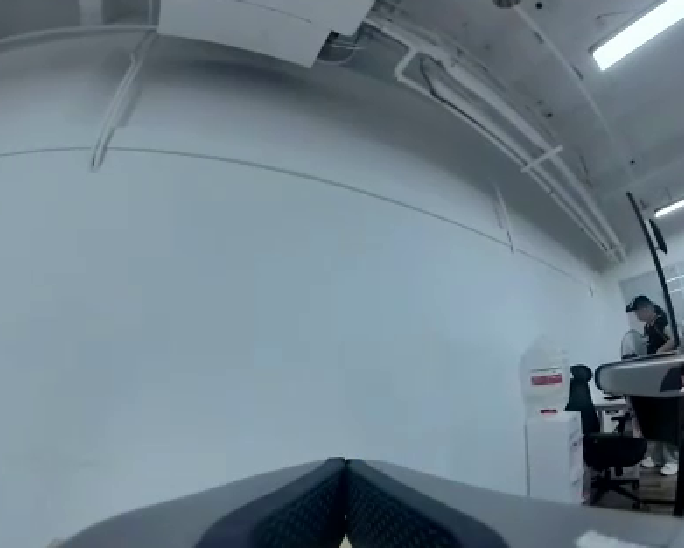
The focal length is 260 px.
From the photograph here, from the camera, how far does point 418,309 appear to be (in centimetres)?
118.1

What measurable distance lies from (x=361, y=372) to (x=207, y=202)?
85.0 cm

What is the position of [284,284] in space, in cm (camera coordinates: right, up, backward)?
(-20.5, -3.4, -93.2)

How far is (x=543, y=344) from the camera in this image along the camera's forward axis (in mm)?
1364

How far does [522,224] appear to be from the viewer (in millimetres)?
2261

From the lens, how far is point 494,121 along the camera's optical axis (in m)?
1.598

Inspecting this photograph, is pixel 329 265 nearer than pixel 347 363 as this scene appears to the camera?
No

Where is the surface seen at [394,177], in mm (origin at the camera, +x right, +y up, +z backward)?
(296, 559, -1520)

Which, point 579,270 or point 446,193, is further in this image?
point 579,270

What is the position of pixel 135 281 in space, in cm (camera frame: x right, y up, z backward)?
(-63.7, 0.7, -70.6)

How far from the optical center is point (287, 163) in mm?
1195

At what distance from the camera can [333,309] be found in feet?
3.206

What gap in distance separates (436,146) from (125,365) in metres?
2.299

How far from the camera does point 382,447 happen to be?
2.676 ft

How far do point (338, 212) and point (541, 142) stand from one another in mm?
1742

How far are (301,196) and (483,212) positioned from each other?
1.466 metres

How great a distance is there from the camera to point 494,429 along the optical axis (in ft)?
3.633

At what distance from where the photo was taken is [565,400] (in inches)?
45.89

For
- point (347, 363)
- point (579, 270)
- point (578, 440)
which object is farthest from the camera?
point (579, 270)

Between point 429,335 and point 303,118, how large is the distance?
1.304 m

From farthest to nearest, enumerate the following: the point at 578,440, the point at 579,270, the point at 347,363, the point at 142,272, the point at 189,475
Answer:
the point at 579,270, the point at 578,440, the point at 347,363, the point at 142,272, the point at 189,475

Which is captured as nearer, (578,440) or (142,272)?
(142,272)

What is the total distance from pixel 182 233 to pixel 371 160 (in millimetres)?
1076
